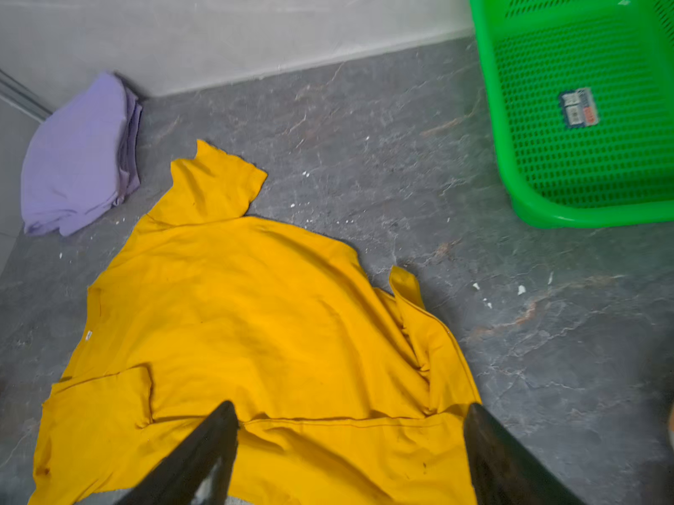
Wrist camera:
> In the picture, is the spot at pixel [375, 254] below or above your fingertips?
Above.
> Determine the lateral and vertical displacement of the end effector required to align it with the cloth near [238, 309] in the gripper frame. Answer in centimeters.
Left: 17.0 centimeters, down: 15.7 centimeters.
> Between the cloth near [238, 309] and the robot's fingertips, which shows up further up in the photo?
The cloth near [238, 309].
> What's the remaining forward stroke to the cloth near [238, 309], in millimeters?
260 millimeters.
